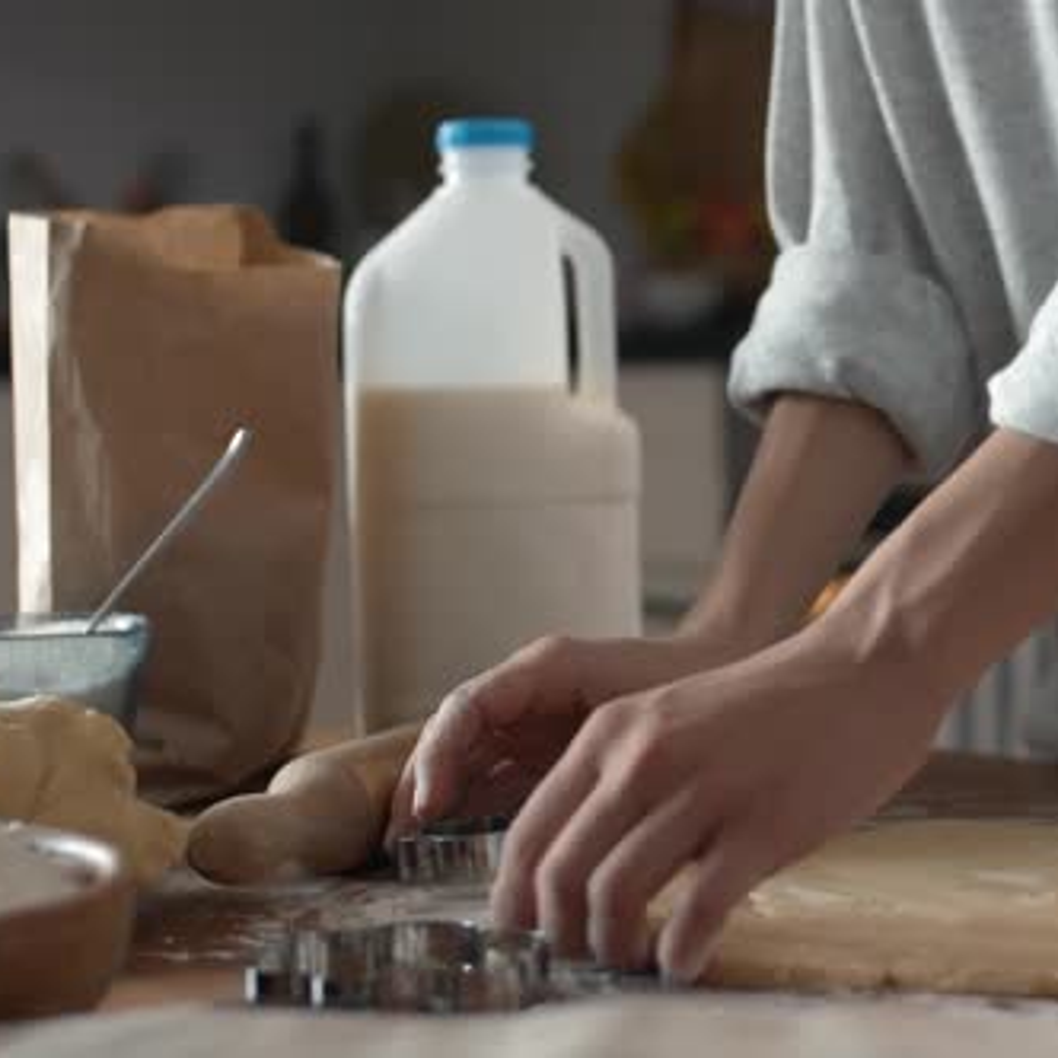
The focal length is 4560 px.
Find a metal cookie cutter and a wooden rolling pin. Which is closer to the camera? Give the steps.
Metal cookie cutter: pixel (425, 970), depth: about 147.0 cm
Wooden rolling pin: pixel (307, 814), depth: about 173.4 cm
Depths: 147.0 < 173.4
Closer to the camera: metal cookie cutter
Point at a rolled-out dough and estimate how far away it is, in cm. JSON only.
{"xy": [1005, 909], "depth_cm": 164.6}
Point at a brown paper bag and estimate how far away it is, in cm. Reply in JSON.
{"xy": [151, 438], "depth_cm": 194.0}
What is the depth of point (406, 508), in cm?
198.0
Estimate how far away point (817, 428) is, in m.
1.98
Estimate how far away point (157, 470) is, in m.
1.94
